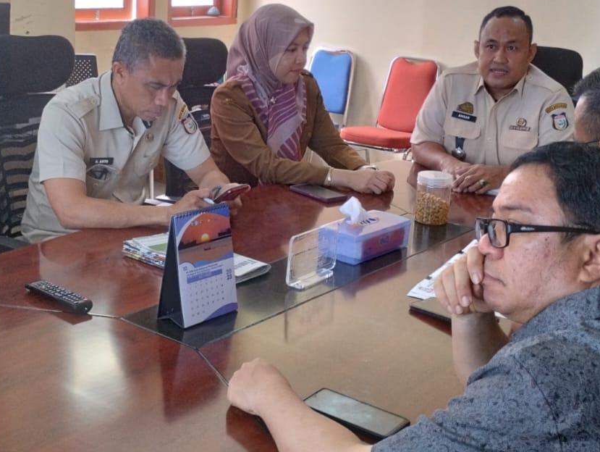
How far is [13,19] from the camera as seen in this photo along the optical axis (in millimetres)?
4601

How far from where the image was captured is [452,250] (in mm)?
2381

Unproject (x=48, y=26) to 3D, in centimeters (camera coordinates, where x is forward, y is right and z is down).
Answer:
(476, -133, -106)

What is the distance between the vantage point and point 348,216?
7.35 feet

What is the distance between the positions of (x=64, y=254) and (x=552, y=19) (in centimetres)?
354

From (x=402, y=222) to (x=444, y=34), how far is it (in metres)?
3.17

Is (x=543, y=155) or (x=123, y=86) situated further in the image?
(x=123, y=86)

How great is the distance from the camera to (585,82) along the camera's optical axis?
80.3 inches

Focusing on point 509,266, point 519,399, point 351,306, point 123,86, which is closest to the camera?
point 519,399

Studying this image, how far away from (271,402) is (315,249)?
83cm

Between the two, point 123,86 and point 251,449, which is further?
point 123,86

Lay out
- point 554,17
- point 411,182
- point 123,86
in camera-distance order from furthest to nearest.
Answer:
point 554,17, point 411,182, point 123,86

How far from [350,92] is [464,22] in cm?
87

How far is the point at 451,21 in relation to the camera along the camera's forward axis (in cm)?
522

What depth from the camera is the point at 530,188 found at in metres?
1.22

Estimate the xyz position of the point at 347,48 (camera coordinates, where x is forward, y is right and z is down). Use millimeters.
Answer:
(5684, 295, -1099)

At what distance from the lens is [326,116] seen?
348cm

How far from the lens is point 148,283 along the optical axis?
6.36 feet

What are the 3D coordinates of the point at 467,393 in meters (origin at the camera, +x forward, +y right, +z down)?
(1.08, 0.19, 0.19)

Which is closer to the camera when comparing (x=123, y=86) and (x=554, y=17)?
(x=123, y=86)

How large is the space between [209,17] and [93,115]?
3.58 meters

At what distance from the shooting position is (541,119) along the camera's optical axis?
3.19 m

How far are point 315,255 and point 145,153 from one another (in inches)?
30.6
